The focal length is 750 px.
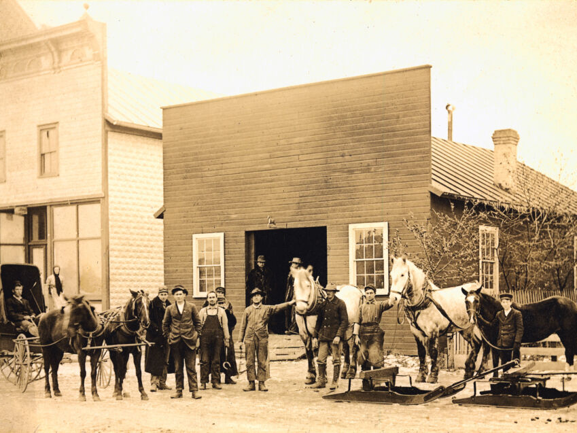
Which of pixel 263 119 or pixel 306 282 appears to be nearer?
pixel 306 282

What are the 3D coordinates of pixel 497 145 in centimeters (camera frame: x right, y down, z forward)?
(593, -203, 2105)

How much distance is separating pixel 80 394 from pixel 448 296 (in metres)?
7.21

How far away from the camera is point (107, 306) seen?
76.9 feet

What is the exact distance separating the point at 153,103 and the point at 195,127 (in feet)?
18.6

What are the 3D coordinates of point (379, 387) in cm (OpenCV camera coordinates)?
(155, 291, 1263)

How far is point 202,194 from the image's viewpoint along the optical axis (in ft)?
70.3

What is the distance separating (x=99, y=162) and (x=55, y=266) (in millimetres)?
3686

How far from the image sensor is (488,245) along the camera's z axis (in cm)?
1896

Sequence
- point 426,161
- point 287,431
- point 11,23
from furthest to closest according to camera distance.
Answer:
point 11,23 → point 426,161 → point 287,431

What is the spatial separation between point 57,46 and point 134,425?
17.0 metres

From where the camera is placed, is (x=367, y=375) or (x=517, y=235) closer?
(x=367, y=375)

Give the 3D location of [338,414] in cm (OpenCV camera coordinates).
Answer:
(77, 307, 1152)

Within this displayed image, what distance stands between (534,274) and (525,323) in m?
6.21

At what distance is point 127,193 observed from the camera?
2458 centimetres

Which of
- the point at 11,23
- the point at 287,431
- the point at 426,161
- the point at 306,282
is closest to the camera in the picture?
the point at 287,431

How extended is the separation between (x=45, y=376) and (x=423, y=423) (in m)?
8.13

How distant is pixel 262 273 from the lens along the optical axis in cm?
2010

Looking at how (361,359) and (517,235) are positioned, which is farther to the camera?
(517,235)

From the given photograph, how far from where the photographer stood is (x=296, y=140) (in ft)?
64.9

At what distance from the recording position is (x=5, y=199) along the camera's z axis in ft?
86.1

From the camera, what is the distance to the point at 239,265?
20712 mm

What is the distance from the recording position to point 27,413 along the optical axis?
12.6 m
